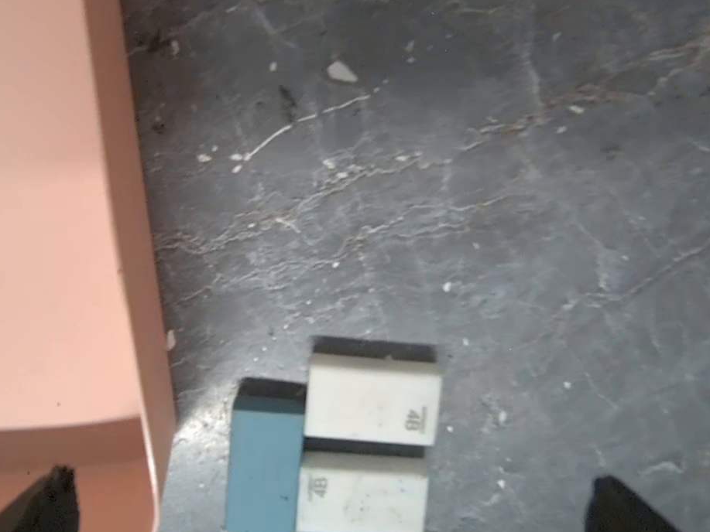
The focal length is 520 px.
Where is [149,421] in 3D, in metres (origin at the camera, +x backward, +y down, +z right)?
(-0.148, 0.039, -0.057)

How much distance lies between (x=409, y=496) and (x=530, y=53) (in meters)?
0.146

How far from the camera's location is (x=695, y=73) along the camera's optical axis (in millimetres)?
166

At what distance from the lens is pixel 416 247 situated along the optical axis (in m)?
0.177

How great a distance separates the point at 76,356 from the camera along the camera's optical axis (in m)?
0.181

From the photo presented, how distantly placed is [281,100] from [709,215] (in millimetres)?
148

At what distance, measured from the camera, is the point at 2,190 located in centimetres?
16.3

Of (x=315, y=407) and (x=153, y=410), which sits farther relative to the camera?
(x=315, y=407)

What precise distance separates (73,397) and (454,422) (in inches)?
5.29

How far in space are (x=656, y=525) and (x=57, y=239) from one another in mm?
172

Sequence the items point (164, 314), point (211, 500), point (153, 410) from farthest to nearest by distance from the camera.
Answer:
point (211, 500) > point (164, 314) > point (153, 410)

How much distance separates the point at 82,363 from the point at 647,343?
0.197 meters

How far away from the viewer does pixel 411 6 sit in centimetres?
15.6

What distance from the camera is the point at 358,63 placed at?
160 mm

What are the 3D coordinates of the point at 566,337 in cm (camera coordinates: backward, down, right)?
(-18.9, 2.2, 7.4)

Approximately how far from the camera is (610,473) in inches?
8.03

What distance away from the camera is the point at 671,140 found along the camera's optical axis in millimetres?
171

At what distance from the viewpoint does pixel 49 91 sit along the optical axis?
156mm

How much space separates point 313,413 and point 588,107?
131 mm

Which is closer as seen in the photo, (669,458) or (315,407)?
(315,407)

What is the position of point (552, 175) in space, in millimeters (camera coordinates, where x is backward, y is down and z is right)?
(-173, -29, 65)

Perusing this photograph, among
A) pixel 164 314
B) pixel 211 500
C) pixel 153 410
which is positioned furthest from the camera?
pixel 211 500
